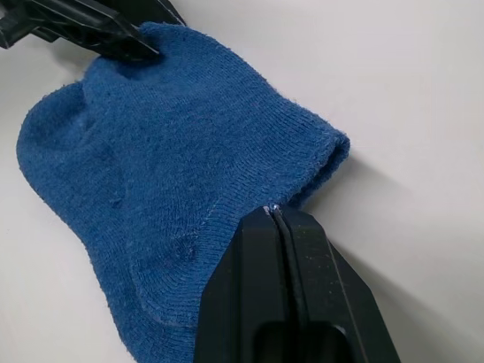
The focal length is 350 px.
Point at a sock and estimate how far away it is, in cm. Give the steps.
Position in the image: (152, 156)
Edges: (94, 269), (240, 58)
Size in the image = sqrt((240 - 94)^2 + (269 - 58)^2) = 257 px
True size: about 10.8 cm
Depth = focal length * true size / size in the image = 350 * 10.8 / 257 = 14.7 cm
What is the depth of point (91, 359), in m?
0.129
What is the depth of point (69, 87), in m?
0.191
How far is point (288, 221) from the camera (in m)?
0.080
